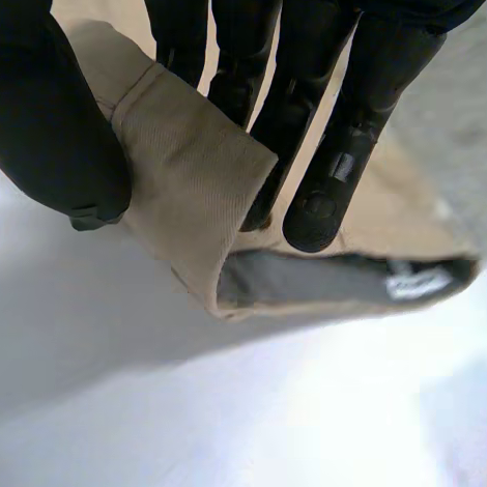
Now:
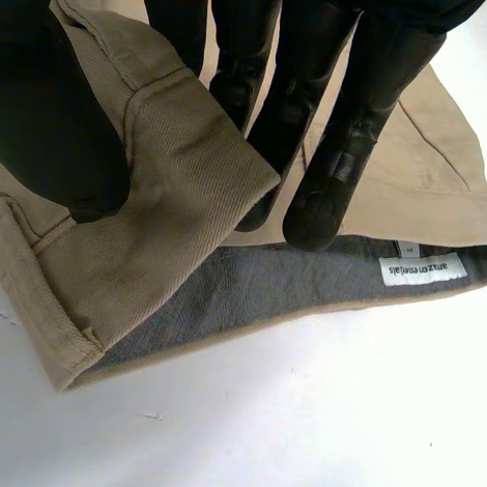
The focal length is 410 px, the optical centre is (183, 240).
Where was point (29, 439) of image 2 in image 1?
out of view
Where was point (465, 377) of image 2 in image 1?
out of view
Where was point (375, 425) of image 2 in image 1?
out of view
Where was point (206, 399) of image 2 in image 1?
out of view
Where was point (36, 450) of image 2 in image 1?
out of view
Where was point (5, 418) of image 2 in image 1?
out of view
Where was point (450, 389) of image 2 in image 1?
out of view
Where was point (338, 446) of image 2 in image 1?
out of view
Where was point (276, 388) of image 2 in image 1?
out of view
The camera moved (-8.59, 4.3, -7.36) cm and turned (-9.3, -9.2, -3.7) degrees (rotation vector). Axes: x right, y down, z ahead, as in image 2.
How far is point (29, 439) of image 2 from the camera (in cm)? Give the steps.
Match in image 1: out of view, so can't triangulate
Depth by eye ≈ 13.8 cm
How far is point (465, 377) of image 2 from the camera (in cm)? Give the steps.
Match in image 1: out of view, so can't triangulate
Depth by eye ≈ 24.6 cm
